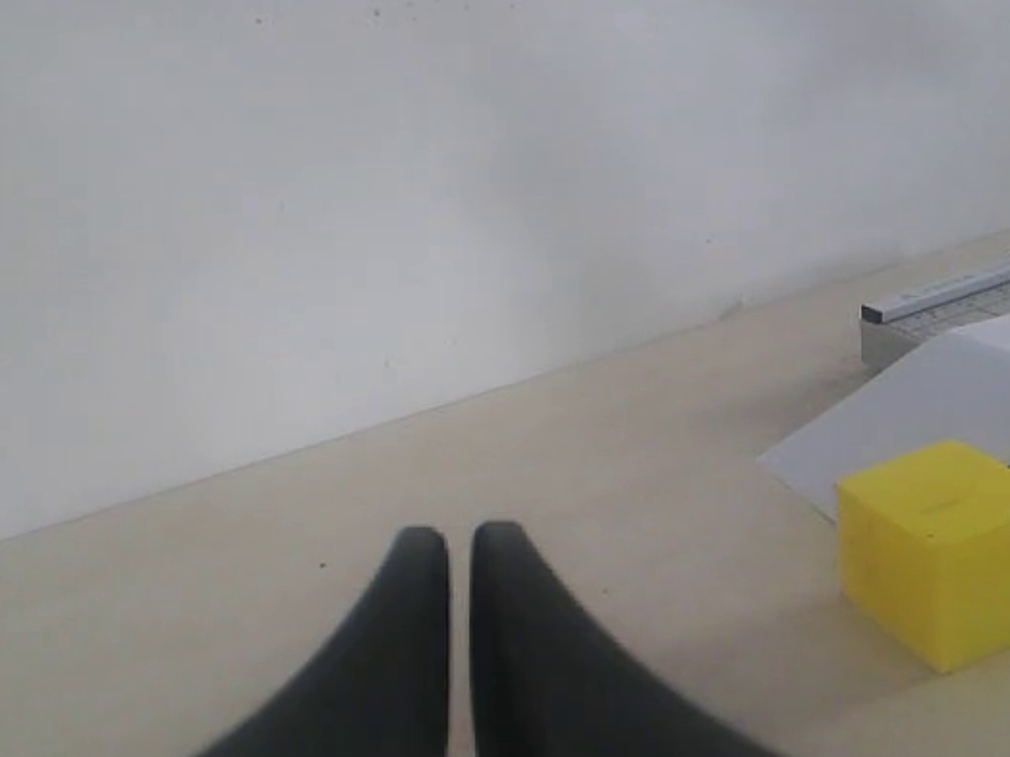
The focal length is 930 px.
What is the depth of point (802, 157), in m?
0.71
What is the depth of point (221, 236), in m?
0.64
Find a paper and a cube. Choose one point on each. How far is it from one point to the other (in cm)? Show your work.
Paper: at (989, 385), depth ≈ 49.4 cm
Cube: at (954, 541), depth ≈ 34.9 cm
Offset across the image ≈ 11.2 cm
Depth offset = 49.4 − 34.9 = 14.5 cm
Total distance = √(offset across the image² + depth offset²) = √(11.2² + 14.5²) = 18.3 cm
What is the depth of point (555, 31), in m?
0.64
